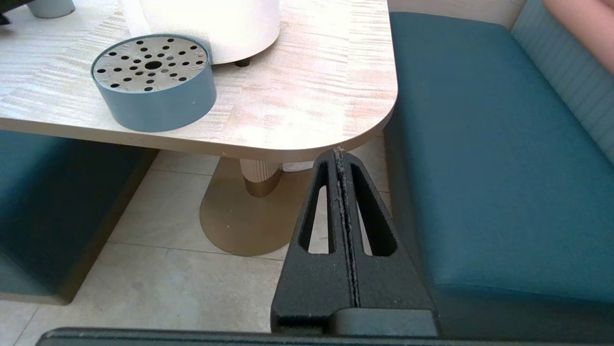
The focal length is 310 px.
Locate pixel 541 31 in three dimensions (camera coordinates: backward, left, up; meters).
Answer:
(-1.050, -0.786, 0.480)

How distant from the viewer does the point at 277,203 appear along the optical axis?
109.7 cm

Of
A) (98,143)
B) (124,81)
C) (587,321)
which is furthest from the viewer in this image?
(98,143)

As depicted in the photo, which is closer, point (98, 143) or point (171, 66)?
point (171, 66)

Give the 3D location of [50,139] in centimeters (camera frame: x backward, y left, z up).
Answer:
(-74.0, 61.9, 8.3)

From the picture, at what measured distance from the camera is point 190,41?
363mm

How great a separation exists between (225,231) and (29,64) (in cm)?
71.7

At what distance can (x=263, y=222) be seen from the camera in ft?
3.439

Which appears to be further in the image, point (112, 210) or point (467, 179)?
point (112, 210)

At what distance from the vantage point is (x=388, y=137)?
3.412 ft

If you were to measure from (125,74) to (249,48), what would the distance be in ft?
0.493

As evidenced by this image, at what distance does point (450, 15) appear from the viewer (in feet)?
4.263

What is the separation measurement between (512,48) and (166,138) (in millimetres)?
1190

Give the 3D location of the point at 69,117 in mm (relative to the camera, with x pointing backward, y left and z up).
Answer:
(-327, 253, 60)

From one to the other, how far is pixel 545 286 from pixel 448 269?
0.534ft

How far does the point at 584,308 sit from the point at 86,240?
3.855ft

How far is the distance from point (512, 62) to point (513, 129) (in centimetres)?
34.8

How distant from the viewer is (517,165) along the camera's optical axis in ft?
2.334

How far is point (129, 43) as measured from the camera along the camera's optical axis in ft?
1.178

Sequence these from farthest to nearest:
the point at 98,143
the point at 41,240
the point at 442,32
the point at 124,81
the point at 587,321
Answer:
the point at 442,32
the point at 98,143
the point at 41,240
the point at 587,321
the point at 124,81

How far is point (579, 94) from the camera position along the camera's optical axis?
0.871 m

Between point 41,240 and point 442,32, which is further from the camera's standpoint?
point 442,32

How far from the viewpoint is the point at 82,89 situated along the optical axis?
1.180 feet
